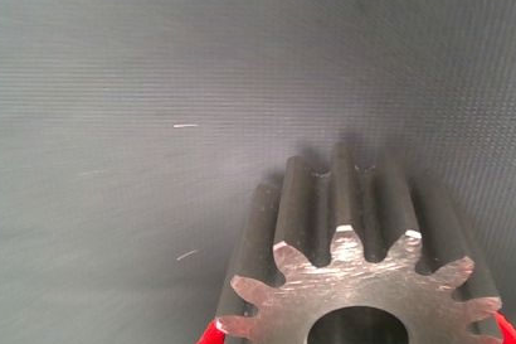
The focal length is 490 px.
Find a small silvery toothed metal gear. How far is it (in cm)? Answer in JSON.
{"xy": [361, 300], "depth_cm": 7.0}
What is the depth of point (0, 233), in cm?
9.9
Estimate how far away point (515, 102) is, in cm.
8.4
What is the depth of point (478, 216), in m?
0.095
